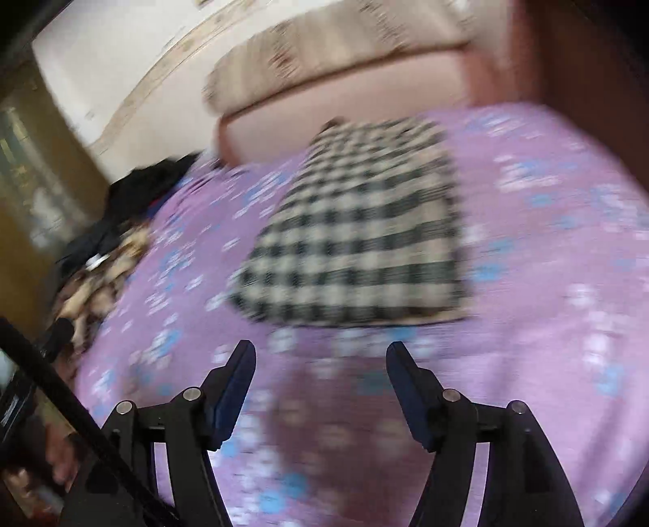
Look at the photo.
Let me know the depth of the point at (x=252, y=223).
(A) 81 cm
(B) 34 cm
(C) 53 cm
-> B
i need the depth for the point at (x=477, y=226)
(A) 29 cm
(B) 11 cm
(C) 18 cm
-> C
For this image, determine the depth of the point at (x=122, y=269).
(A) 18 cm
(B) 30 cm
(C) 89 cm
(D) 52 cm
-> D
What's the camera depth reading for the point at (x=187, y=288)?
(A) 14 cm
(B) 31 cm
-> B
